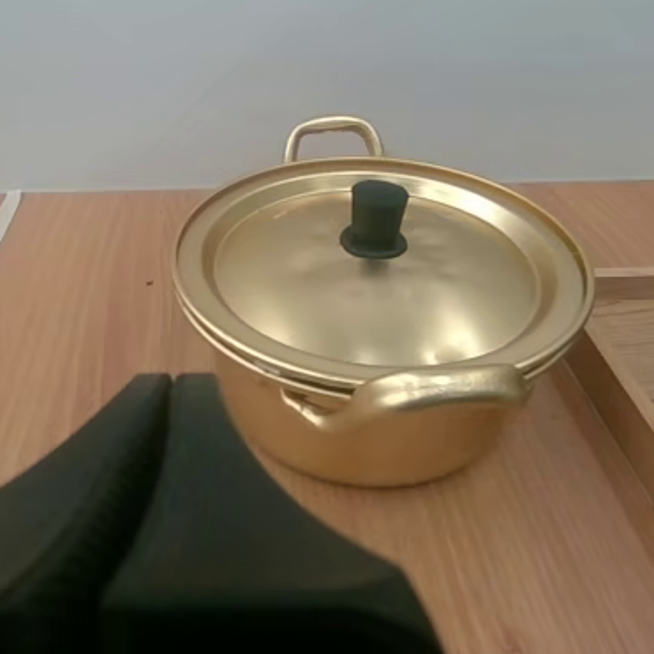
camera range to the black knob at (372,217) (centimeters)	27.0
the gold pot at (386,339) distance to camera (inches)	9.7
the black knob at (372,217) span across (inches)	0.8
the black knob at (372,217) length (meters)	0.031
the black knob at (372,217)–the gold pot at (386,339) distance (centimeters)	5.1
